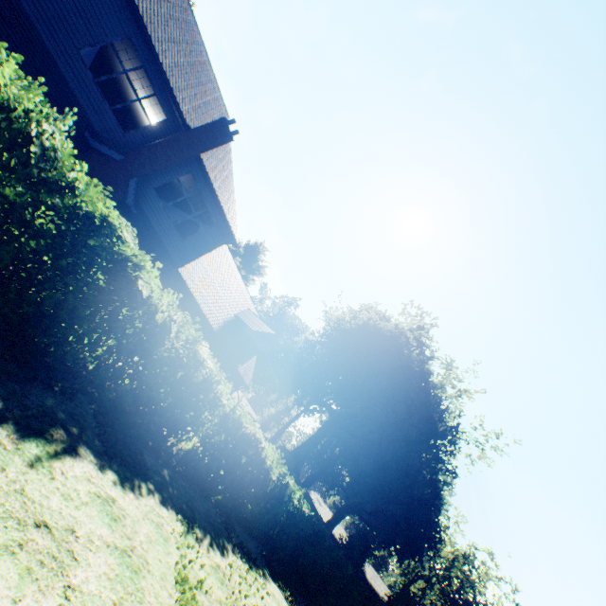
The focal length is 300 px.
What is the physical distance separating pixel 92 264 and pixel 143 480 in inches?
165

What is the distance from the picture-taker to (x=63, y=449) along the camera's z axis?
424 centimetres

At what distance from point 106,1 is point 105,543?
1603cm

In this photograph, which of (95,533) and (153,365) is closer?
(95,533)

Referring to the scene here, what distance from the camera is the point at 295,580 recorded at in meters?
14.2

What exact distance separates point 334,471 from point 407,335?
92.1 feet

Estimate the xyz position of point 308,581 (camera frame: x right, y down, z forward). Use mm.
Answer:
(267, 14272, 15508)

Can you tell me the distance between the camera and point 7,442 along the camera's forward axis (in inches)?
142

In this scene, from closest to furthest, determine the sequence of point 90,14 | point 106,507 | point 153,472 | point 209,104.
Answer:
point 106,507 < point 153,472 < point 90,14 < point 209,104

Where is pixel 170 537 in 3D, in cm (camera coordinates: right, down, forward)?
(-242, 430, 556)

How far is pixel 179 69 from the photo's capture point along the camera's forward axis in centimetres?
1352

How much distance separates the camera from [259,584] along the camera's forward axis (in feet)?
28.3

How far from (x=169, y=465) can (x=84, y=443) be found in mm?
3622

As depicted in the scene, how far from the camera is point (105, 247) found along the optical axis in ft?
17.7

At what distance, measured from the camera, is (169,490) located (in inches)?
268

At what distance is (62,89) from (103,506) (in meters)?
13.9

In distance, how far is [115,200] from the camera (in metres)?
12.7

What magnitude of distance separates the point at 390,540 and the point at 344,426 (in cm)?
2372

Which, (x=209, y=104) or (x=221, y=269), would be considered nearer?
(x=209, y=104)

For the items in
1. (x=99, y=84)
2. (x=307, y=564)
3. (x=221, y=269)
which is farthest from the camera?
(x=99, y=84)

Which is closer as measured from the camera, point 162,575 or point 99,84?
point 162,575

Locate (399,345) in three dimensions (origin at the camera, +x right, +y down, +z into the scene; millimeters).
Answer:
(13342, 5849, 42062)

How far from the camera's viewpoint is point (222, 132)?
14062 millimetres
